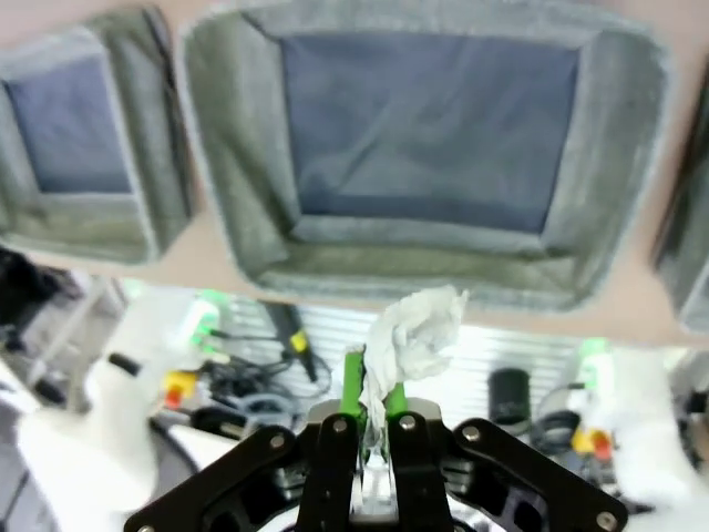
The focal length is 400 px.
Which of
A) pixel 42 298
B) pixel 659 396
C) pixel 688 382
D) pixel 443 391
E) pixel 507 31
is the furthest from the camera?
pixel 42 298

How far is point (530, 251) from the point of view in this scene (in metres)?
0.324

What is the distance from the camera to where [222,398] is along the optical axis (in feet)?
2.918

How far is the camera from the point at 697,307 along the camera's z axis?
26.3 cm

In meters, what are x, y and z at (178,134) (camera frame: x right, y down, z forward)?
(-0.149, -0.122, 0.315)

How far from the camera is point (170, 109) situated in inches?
11.44

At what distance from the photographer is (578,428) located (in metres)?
0.676

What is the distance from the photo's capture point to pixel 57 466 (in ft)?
1.342

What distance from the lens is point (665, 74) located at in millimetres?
154

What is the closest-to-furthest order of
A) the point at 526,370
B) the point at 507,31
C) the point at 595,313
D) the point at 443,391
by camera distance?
the point at 507,31, the point at 595,313, the point at 526,370, the point at 443,391

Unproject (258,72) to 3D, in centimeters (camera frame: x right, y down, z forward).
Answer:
(-6.7, -14.7, 26.3)

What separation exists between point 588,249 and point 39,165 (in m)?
0.577

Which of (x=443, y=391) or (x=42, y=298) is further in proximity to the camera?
(x=42, y=298)

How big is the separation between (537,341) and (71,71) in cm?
72.7

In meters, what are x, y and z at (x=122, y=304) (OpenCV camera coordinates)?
(-1.283, 0.153, 2.028)

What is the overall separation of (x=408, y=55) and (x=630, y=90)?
0.155 meters

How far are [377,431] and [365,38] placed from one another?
0.245 meters

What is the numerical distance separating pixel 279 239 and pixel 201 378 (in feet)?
2.176

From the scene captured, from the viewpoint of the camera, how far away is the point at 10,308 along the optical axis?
6.333 feet

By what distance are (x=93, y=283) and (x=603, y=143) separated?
2373mm

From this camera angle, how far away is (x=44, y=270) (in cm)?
201.2

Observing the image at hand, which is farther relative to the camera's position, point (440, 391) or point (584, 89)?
point (440, 391)

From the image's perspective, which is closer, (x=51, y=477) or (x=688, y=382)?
(x=51, y=477)
